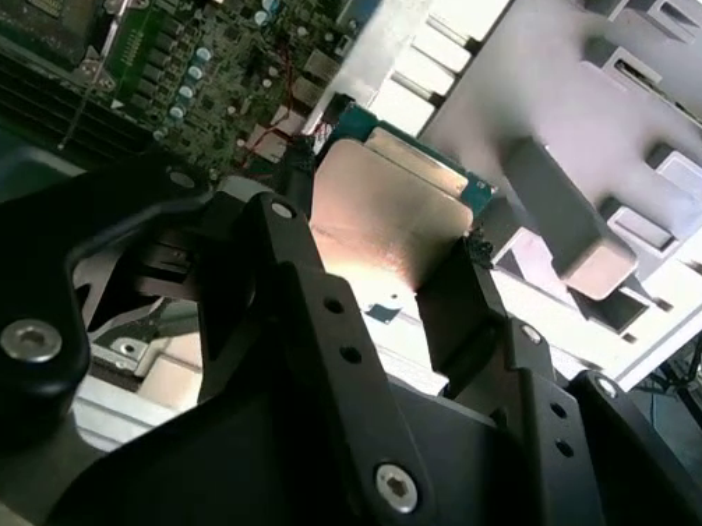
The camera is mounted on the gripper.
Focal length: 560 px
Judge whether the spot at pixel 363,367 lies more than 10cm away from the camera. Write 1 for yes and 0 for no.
0

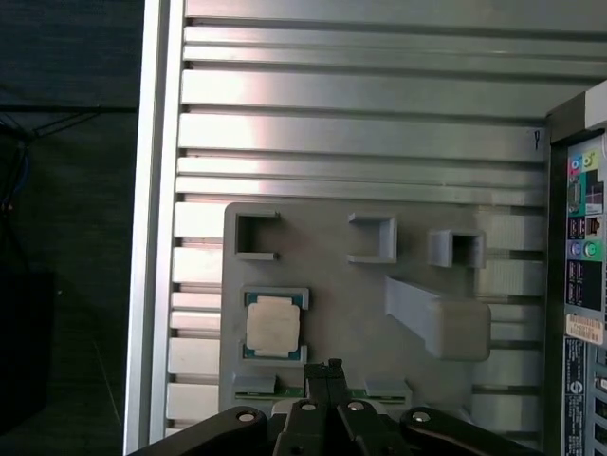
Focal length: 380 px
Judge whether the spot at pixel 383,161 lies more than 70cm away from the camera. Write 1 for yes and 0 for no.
0

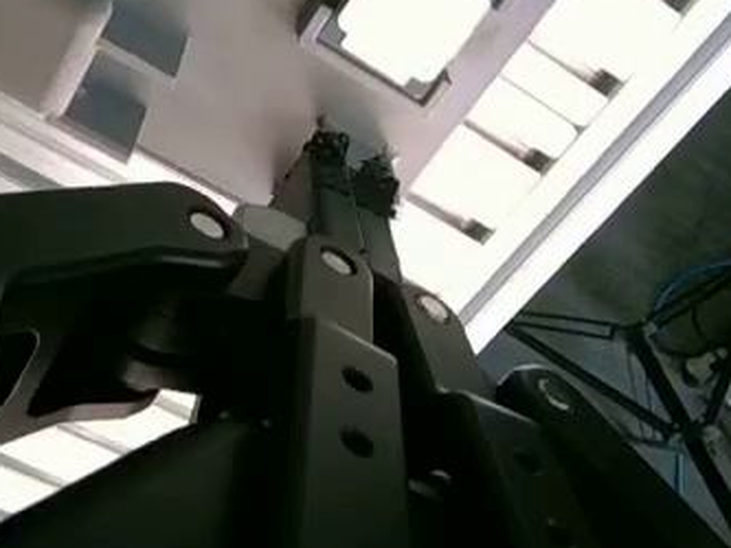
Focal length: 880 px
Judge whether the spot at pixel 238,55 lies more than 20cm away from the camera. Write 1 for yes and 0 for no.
1

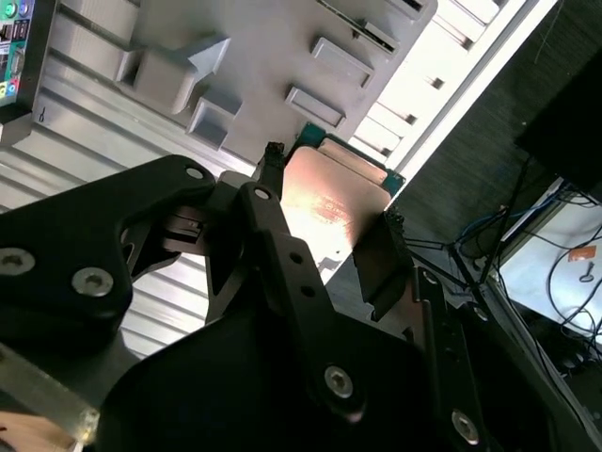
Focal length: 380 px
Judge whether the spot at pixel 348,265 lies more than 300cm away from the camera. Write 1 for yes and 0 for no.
0

